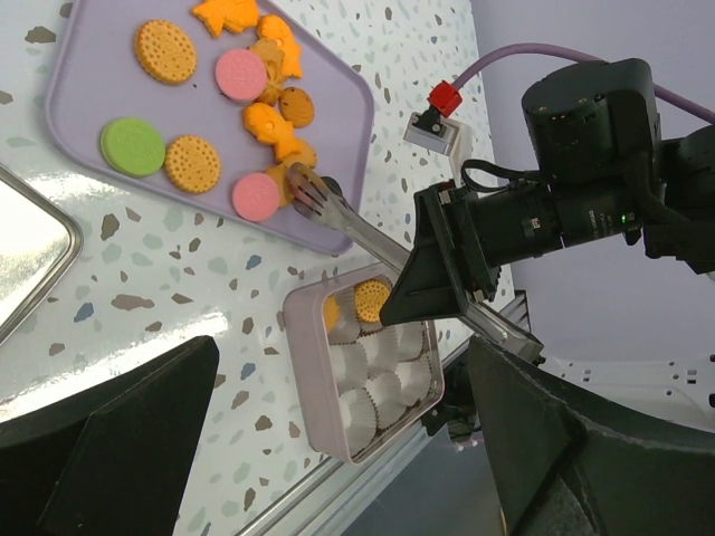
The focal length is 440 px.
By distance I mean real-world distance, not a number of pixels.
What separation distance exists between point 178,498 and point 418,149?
57.4 centimetres

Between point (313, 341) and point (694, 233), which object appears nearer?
point (694, 233)

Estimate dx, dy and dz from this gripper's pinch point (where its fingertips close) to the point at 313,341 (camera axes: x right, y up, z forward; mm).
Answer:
(-41, -43, 271)

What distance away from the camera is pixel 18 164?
0.932 ft

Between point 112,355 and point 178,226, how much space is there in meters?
0.113

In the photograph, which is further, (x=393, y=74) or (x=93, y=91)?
(x=393, y=74)

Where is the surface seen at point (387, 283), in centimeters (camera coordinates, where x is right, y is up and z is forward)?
(2.6, -1.4, 51.3)

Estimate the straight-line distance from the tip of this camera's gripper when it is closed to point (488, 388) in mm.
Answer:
50

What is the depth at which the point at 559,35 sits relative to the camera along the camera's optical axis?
0.705 meters

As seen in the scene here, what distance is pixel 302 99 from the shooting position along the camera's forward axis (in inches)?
17.71

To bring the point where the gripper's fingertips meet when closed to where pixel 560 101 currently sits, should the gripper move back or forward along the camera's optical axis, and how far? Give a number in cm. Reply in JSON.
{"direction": "forward", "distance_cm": 10.5}

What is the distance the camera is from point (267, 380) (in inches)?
16.80

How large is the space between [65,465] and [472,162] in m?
0.326

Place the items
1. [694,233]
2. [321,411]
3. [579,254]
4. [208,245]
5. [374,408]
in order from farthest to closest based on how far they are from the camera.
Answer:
[579,254]
[374,408]
[321,411]
[208,245]
[694,233]

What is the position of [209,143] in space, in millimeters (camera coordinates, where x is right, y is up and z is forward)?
(-133, 110, 372)

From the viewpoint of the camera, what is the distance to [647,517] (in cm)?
5.8

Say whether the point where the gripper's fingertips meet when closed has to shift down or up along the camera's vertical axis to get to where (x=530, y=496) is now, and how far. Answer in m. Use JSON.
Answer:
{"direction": "down", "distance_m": 0.025}

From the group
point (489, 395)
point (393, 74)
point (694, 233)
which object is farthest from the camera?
point (393, 74)

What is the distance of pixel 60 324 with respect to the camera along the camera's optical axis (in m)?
0.300

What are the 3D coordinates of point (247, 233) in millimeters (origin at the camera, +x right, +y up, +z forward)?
(-111, 36, 412)

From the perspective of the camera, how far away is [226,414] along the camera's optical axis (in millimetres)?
393

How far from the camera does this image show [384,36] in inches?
22.56

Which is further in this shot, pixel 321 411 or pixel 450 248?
pixel 321 411

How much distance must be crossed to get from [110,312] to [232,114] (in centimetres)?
20.3

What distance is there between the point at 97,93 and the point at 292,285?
0.761ft

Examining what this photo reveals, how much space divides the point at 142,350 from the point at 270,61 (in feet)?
0.924

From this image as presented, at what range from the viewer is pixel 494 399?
120mm
